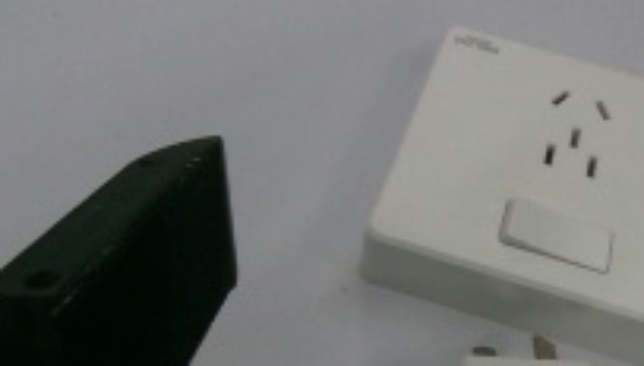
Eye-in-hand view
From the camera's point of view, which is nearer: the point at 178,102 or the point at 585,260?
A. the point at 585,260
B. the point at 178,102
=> A
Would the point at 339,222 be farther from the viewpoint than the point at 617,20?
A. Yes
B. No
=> B
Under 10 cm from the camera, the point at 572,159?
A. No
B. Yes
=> A
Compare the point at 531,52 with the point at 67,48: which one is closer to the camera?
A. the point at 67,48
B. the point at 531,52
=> B
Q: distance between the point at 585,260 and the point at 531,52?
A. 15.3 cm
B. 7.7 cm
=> B
